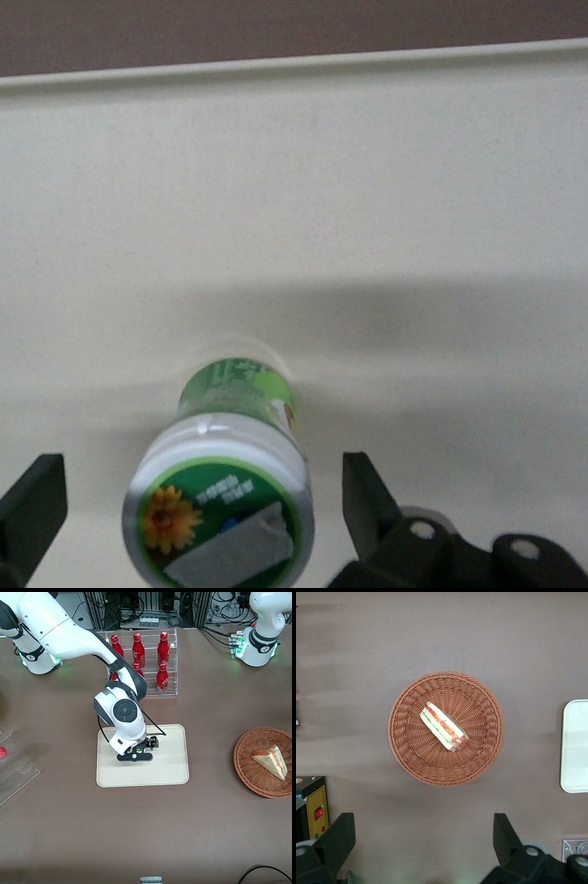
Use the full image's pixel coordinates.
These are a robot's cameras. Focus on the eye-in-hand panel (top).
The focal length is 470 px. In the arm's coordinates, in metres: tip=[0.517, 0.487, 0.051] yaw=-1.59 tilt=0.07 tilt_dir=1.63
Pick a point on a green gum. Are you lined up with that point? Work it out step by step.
Green gum: at (219, 510)
Going straight down, the gripper lands at: (206, 456)
Offset right in the image ≈ 0.007 m
Offset up in the image ≈ -0.002 m
Image right, in the arm's axes = (cos(yaw), sin(yaw)) = (cos(-1.59), sin(-1.59)) = (-0.019, -1.000)
Image up, in the arm's axes = (-sin(yaw), cos(yaw)) = (1.000, -0.019)
Move = offset right · image right + offset up · image up = 0.007 · (-0.019, -1.000) + (-0.002) · (1.000, -0.019) = (-0.002, -0.007) m
New position = tip + move = (0.517, 0.487) + (-0.002, -0.007) = (0.515, 0.480) m
Length of the move = √((-0.002)² + (-0.007)²) = 0.007 m
Lined up (within 0.02 m)? 0.007 < 0.02, so yes
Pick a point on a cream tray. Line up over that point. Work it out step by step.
Cream tray: at (205, 184)
Going straight down, the gripper lands at: (206, 456)
Offset right in the image ≈ -0.006 m
Offset up in the image ≈ 0.093 m
Image right, in the arm's axes = (cos(yaw), sin(yaw)) = (cos(-1.59), sin(-1.59)) = (-0.019, -1.000)
Image up, in the arm's axes = (-sin(yaw), cos(yaw)) = (1.000, -0.019)
Move = offset right · image right + offset up · image up = -0.006 · (-0.019, -1.000) + 0.093 · (1.000, -0.019) = (0.093, 0.004) m
New position = tip + move = (0.517, 0.487) + (0.093, 0.004) = (0.610, 0.491) m
Length of the move = √(0.093² + 0.004²) = 0.093 m
Lined up to begin with (within 0.02 m)? 0.093 ≥ 0.02, so no
